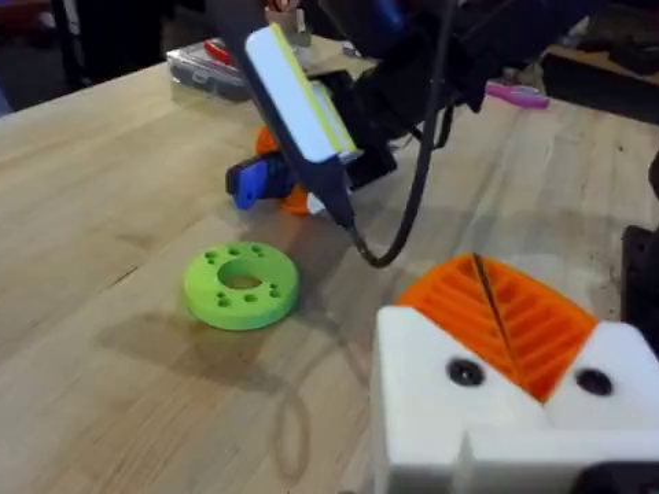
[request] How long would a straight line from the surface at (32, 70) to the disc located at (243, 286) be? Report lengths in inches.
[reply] 127 in.
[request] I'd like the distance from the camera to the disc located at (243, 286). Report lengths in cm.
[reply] 41 cm.
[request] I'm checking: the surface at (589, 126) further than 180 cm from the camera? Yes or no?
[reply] No.
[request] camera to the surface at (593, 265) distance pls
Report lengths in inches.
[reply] 19 in.
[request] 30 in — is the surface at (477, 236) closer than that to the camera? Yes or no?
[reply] Yes.
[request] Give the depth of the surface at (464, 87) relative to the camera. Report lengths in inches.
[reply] 15 in.
